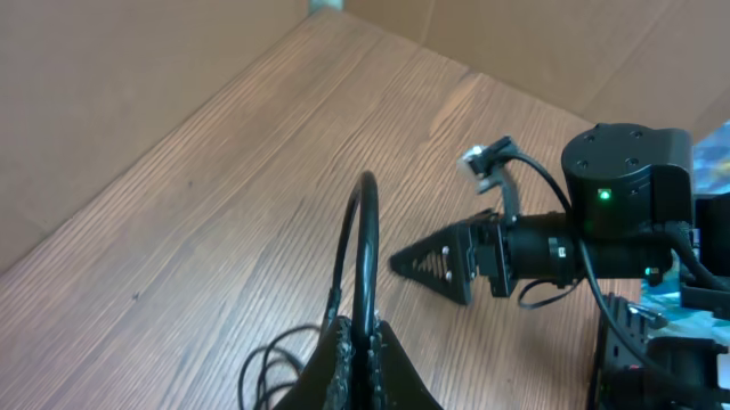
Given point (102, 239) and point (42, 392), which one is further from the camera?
point (102, 239)

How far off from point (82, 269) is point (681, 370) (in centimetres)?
71.0

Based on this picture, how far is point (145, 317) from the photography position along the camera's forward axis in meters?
0.466

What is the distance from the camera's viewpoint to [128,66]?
0.497 meters

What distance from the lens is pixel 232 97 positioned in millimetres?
687

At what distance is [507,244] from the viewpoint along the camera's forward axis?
1.027 ft

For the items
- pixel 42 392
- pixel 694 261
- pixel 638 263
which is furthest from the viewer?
pixel 42 392

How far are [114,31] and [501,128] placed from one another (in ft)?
2.171

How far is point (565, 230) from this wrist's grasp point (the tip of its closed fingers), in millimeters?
259

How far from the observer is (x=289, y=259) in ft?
1.760

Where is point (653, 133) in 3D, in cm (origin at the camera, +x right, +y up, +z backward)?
(19.4, 4.9, -24.8)

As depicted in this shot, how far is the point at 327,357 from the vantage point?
0.237 ft

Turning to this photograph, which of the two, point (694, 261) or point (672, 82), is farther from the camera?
point (672, 82)

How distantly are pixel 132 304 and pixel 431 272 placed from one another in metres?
0.392

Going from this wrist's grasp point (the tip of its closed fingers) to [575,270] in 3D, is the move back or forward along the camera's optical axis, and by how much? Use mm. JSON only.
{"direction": "forward", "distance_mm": 202}

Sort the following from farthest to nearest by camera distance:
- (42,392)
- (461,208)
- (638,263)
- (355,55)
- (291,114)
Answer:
(355,55) > (291,114) > (461,208) > (42,392) > (638,263)

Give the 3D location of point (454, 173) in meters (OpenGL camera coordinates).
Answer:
(0.159, 0.058, -0.670)

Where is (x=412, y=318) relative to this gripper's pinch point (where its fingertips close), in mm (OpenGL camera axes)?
(65, -124, -423)

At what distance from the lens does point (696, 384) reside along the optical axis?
35.8 centimetres

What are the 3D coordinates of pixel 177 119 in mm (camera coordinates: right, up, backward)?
(-320, 147, -624)

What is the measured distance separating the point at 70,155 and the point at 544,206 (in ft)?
2.409

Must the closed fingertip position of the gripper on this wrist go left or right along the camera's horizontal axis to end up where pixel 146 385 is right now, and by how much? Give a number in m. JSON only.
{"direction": "left", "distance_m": 0.256}

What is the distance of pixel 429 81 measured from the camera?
79.5cm

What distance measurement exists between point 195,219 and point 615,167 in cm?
51.9

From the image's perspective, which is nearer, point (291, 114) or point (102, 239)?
point (102, 239)

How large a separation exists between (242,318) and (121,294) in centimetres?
15.9

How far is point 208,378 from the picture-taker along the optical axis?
1.447 ft
